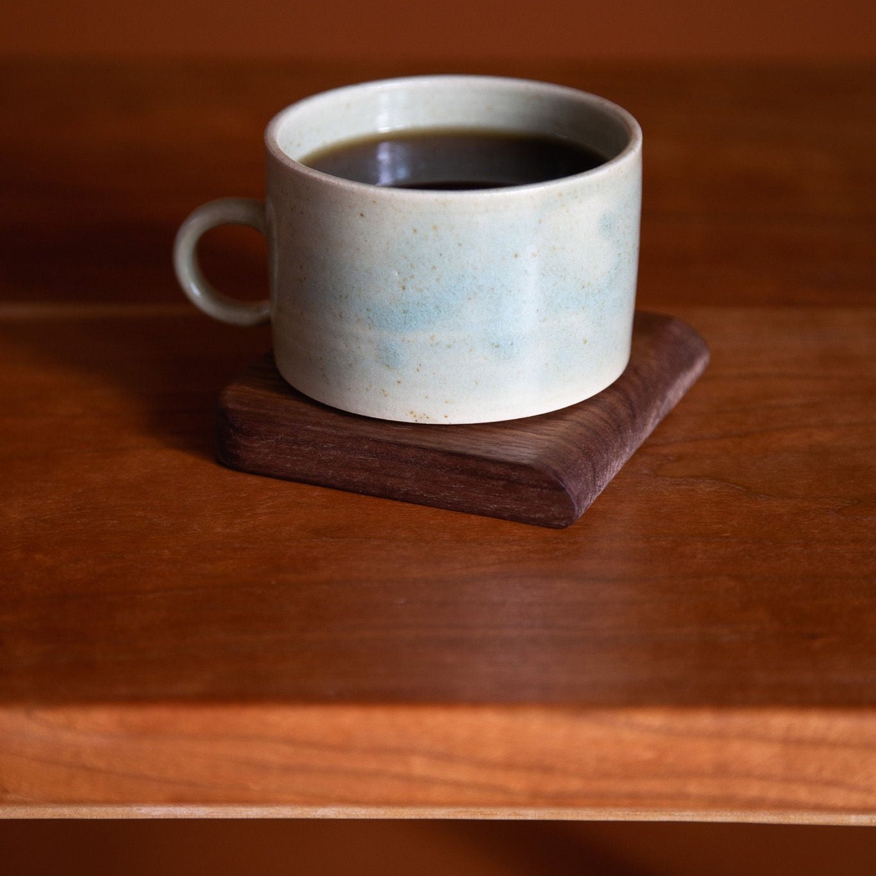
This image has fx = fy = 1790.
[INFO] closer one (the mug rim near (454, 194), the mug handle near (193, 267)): The mug rim
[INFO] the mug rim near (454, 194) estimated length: 88 millimeters
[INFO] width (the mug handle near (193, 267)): 25 millimeters
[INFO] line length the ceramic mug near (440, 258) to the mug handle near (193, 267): 88 millimeters
